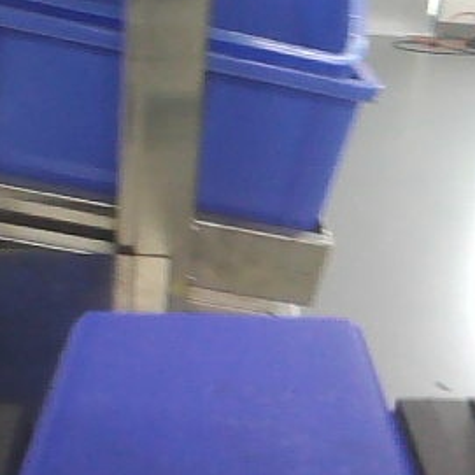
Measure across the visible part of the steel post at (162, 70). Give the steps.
Real span: about 6.3 cm
Opposite edges: (123, 69), (203, 73)
Span in pixels = sqrt((203 - 123)^2 + (73 - 69)^2) = 80 px
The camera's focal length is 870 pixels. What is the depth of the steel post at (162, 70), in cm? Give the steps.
Depth = focal length * real span / span in pixels = 870 * 6.3 / 80 = 68.5 cm
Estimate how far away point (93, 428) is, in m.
0.10
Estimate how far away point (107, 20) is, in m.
0.71
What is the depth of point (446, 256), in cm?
238.1
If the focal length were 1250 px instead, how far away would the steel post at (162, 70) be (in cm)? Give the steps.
Depth = focal length * real span / span in pixels = 1250 * 6.3 / 80 = 98.4 cm
